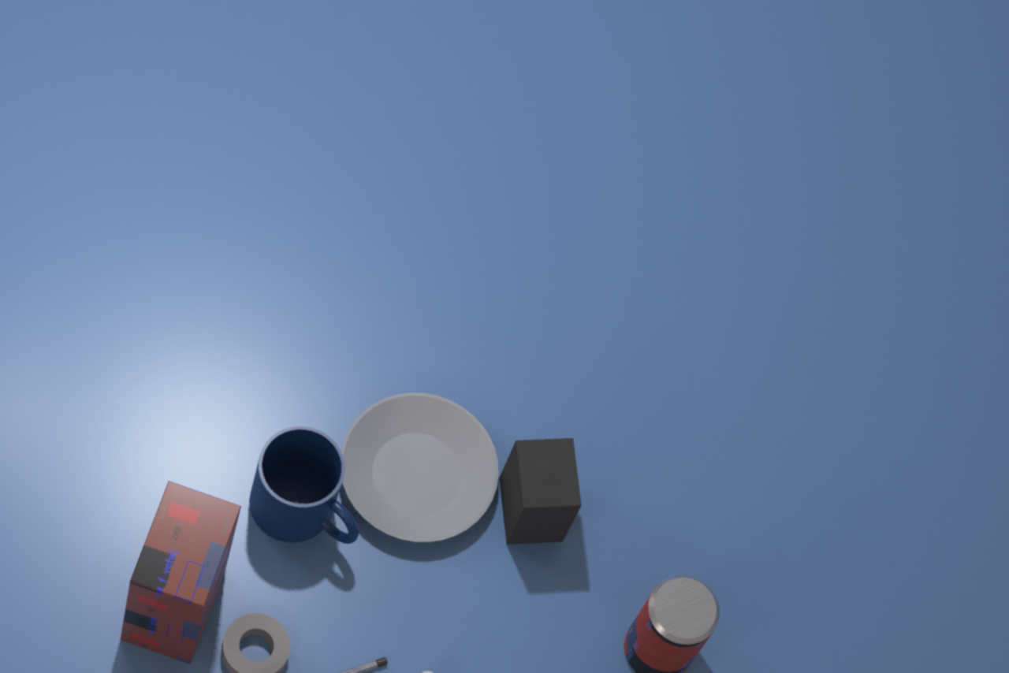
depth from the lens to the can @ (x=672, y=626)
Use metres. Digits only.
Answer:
2.9
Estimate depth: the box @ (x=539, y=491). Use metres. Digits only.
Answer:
2.9
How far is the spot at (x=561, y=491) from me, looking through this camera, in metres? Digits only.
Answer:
2.9
